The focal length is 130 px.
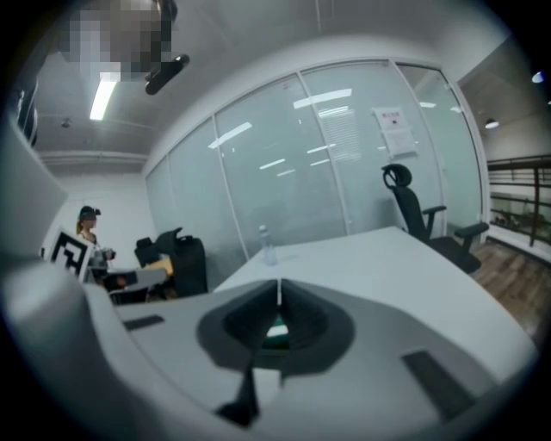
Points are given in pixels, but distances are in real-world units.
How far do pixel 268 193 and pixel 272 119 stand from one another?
74.3cm

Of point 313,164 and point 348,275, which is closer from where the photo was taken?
point 348,275

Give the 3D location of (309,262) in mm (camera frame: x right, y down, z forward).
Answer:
(162, 226, 638)

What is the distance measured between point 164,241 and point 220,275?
122.6 cm

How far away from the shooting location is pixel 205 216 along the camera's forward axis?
1.54 metres

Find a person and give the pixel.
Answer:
(87, 228)

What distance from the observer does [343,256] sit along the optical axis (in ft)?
1.93

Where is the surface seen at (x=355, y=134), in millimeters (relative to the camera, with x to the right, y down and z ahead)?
(662, -720, 901)

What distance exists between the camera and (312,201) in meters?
1.12

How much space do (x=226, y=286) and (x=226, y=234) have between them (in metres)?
0.97

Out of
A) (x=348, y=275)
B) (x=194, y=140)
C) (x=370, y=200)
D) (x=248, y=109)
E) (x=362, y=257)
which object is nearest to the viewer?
(x=348, y=275)

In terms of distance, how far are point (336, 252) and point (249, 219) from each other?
944 mm

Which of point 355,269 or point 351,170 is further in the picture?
point 351,170

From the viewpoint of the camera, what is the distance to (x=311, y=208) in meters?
1.13

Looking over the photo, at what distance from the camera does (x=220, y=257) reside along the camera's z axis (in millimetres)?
1585

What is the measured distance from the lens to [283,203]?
3.934ft

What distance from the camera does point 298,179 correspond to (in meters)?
1.12

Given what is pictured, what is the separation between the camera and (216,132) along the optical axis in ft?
4.23
